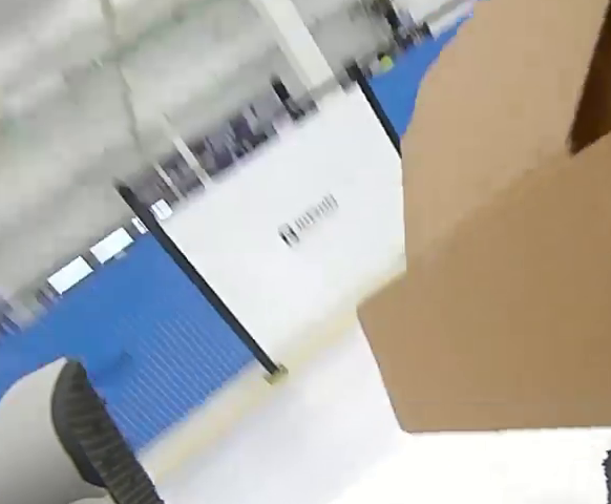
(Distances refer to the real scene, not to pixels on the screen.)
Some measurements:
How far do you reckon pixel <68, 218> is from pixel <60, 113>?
Approximately 896 millimeters.

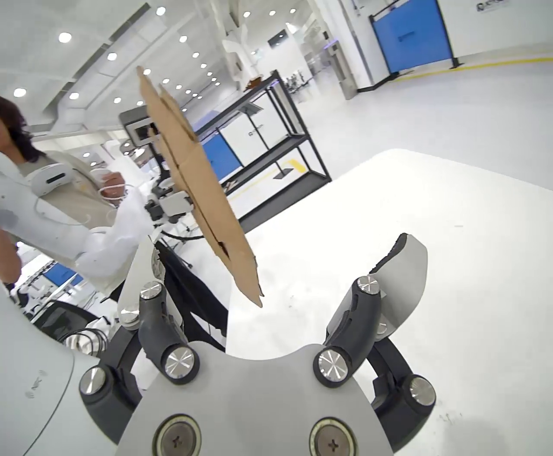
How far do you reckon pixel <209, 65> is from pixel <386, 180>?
Approximately 6216 millimeters.

